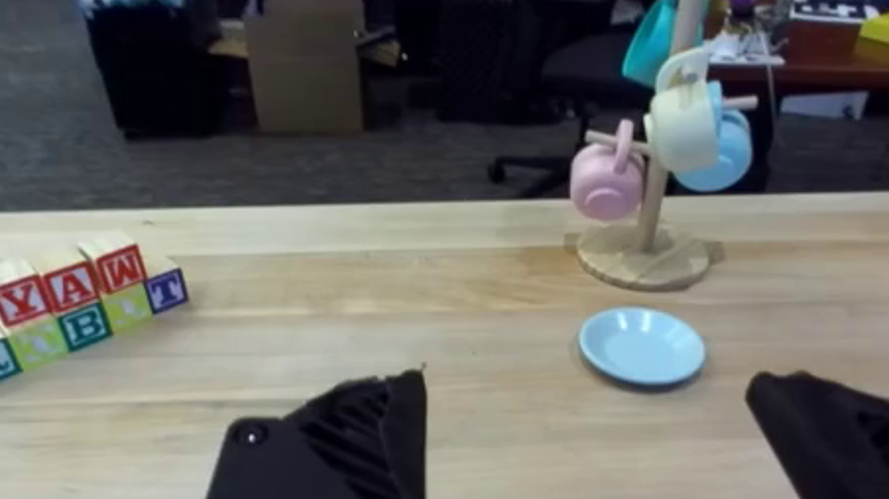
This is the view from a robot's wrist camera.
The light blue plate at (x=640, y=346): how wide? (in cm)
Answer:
7.9 centimetres.
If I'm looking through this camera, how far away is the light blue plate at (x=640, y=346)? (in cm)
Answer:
47.6 centimetres.
